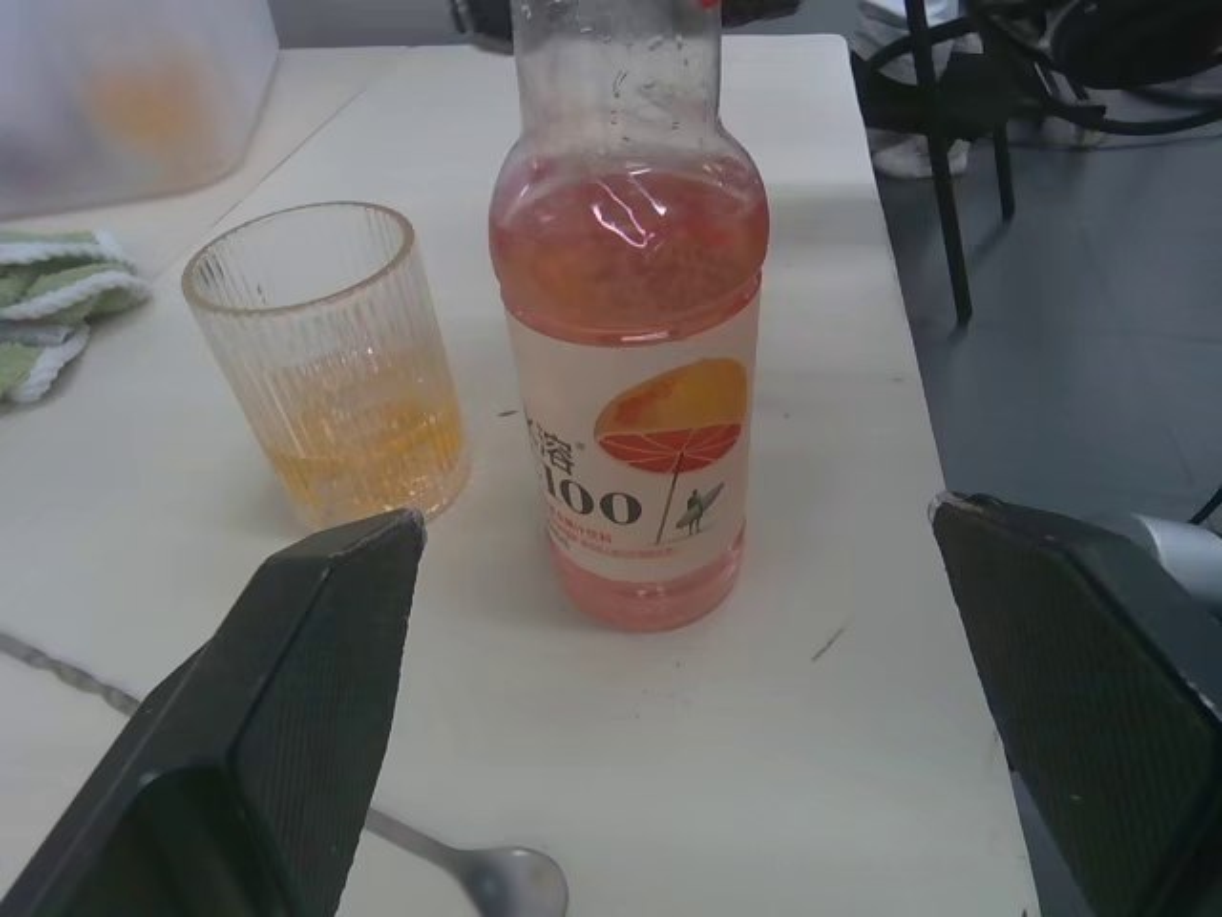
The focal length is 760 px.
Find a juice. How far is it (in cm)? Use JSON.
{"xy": [631, 237], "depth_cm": 15.4}
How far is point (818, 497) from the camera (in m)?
0.262
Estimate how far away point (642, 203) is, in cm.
15.3
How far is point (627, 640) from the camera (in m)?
0.228
